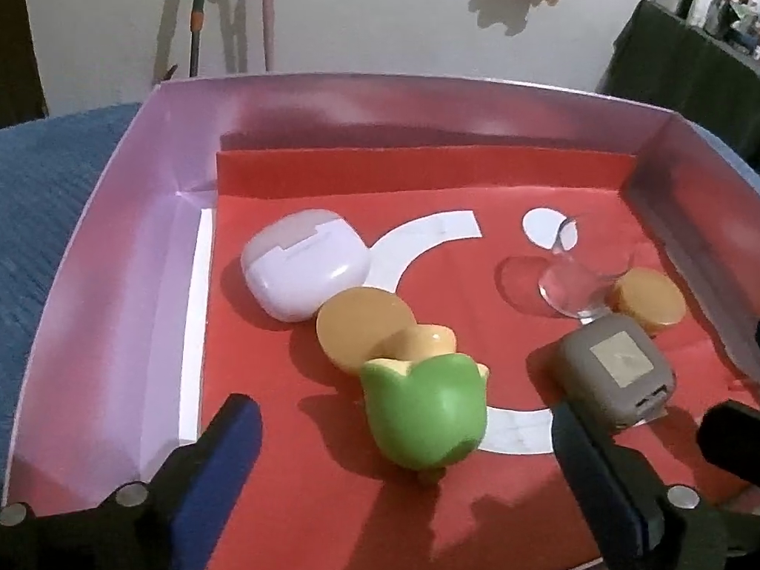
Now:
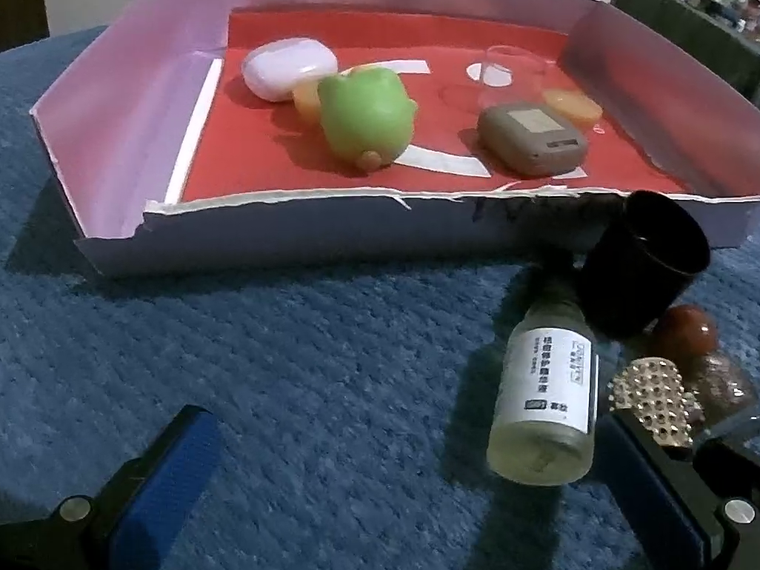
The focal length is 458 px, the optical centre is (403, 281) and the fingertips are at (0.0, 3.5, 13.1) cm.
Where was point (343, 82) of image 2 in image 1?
[400, 377]
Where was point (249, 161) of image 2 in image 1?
[276, 460]
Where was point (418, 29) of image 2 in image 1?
[463, 164]
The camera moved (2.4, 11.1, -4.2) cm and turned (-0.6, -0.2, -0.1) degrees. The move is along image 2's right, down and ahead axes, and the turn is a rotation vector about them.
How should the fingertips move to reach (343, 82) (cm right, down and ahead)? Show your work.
Match in image 1: (400, 377)
Lens distortion: large, but it mostly cancels out here
Without the rotation = (400, 377) rotated by (0.6, 0.2, 0.1) degrees = (401, 372)
Shift in y = 372 − 82 = 290 px
Pixels from centre = 372 − 281 = 91 px
Depth = (focal length × move down − pixels from centre × move ahead) ÷ shift = (458 × 11.1 − 91 × (-4.2)) ÷ 290 = (5083.8 − (-382.2)) ÷ 290 = 5466 ÷ 290 = 18.8 cm
Right of the camera ≈ -2.6 cm
Down from the camera ≈ -8.8 cm
From the fingertips = (right, down, depth) − fingertips = (-2.6, -8.8, 18.8) − (0.0, 3.5, 13.1) = (-2.6, -12.3, 5.7) cm
Between the fingers? no
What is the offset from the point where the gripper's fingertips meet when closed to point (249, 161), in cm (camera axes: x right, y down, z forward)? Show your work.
Match in image 1: (276, 460)
Lens distortion: large, but it mostly cancels out here
Without the rotation = (276, 460) rotated by (0.6, 0.2, 0.1) degrees = (278, 454)
Shift in y = 454 − 161 = 293 px
Pixels from centre = 454 − 281 = 173 px
Depth = (focal length × move down − pixels from centre × move ahead) ÷ shift = (458 × 11.1 − 173 × (-4.2)) ÷ 293 = (5083.8 − (-726.6)) ÷ 293 = 5810.4 ÷ 293 = 19.8 cm
Right of the camera ≈ -7.1 cm
Down from the camera ≈ -5.6 cm
From the fingertips = (right, down, depth) − fingertips = (-7.1, -5.6, 19.8) − (0.0, 3.5, 13.1) = (-7.1, -9.1, 6.7) cm
Between the fingers? no
